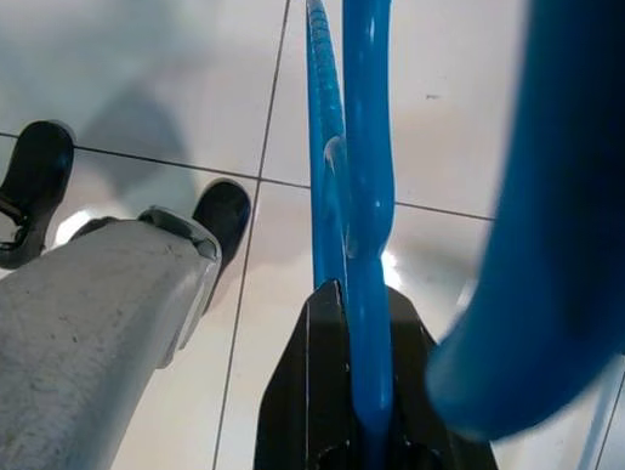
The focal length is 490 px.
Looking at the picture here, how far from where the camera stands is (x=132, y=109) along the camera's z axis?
592 millimetres

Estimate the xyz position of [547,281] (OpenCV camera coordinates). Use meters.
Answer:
(0.027, 0.005, 0.056)

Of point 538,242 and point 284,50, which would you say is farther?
point 284,50

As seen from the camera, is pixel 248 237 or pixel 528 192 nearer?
pixel 528 192

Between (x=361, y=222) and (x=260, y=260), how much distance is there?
559 millimetres

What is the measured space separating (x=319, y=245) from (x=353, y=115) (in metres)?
0.060

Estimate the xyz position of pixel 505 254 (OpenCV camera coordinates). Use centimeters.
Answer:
(2.4, 0.2, 6.1)

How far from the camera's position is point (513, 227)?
2.33 inches

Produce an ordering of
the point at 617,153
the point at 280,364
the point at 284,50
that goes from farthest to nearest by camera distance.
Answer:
the point at 284,50, the point at 280,364, the point at 617,153

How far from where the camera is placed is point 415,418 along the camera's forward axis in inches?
2.60

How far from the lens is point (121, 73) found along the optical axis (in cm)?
58.4

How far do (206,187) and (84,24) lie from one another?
23.4 centimetres

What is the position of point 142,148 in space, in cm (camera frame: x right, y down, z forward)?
(-20.8, -10.6, 60.2)

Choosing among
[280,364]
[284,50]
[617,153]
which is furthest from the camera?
[284,50]

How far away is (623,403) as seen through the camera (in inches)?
26.78

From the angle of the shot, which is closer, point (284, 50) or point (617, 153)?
point (617, 153)

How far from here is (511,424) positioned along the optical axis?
64 millimetres

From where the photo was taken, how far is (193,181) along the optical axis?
608mm

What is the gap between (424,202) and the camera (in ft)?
2.004

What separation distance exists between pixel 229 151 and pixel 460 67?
0.965 feet

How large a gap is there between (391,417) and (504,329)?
0.065ft

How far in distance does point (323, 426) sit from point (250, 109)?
562 mm

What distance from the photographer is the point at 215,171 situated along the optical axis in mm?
606
